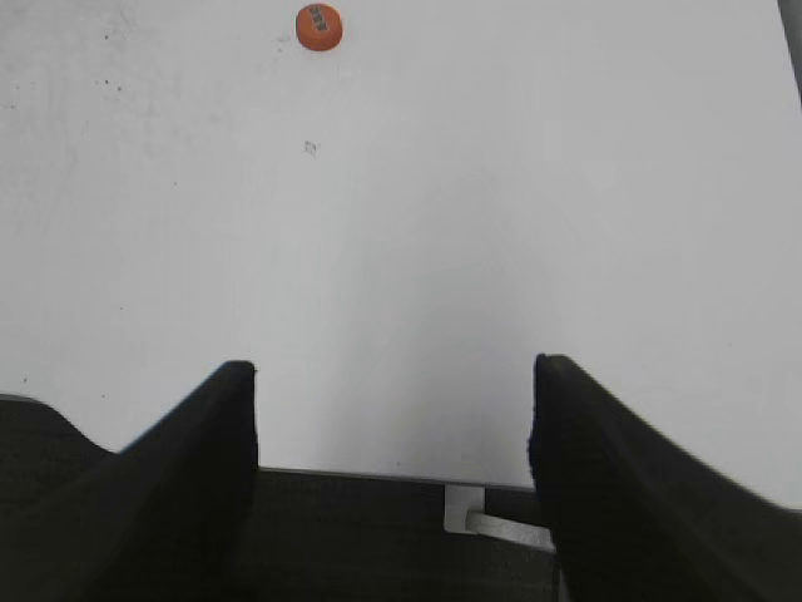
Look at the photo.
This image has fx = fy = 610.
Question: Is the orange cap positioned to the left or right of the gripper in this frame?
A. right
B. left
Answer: B. left

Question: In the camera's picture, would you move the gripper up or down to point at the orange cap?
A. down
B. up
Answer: B. up

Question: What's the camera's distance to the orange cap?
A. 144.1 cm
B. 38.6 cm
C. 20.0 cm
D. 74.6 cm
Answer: B. 38.6 cm

